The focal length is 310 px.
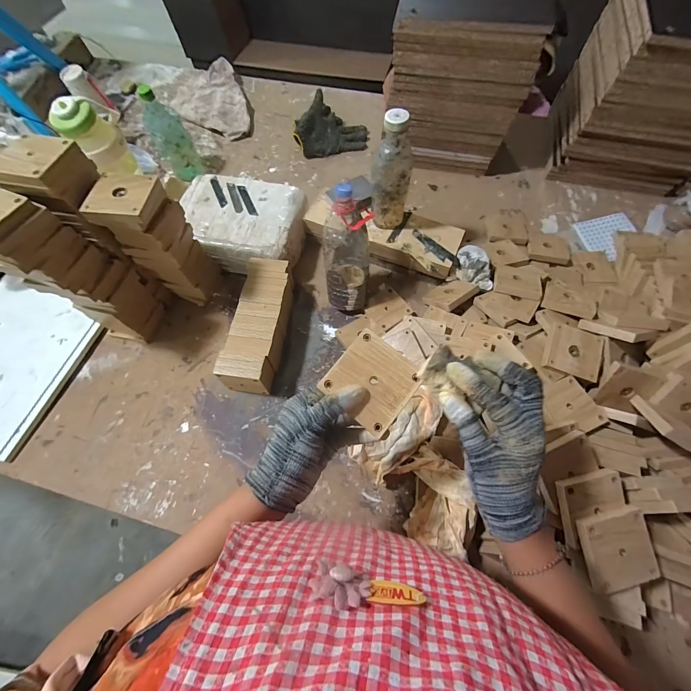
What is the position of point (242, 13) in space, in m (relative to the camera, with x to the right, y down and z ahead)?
(-0.598, -1.935, 1.831)

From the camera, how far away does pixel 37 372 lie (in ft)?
1.98

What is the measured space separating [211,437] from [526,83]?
37.09 inches

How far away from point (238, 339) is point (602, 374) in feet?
2.06

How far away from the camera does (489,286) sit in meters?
0.66

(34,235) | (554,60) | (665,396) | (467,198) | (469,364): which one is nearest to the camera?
(469,364)

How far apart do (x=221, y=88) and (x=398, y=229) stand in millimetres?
715

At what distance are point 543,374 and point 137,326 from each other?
756 millimetres

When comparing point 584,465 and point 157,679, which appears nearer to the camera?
point 157,679

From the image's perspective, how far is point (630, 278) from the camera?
2.183 feet

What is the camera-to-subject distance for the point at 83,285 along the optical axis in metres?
0.50

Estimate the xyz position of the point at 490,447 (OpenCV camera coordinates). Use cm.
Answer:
(12.9, 9.1, 27.8)

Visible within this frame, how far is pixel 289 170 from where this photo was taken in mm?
861

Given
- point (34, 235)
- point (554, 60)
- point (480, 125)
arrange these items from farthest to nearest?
point (554, 60) > point (480, 125) > point (34, 235)

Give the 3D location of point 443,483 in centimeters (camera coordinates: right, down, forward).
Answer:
(14.0, 19.9, 45.2)

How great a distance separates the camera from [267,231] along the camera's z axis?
65.5cm

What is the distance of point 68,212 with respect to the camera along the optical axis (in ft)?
1.48

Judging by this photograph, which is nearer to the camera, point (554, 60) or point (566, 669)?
point (566, 669)

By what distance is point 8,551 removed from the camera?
3.937 feet

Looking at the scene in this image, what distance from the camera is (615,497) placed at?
415 millimetres

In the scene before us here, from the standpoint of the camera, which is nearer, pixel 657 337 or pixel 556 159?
pixel 657 337

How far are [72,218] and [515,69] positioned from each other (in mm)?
854

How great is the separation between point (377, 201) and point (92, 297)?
1.751 feet
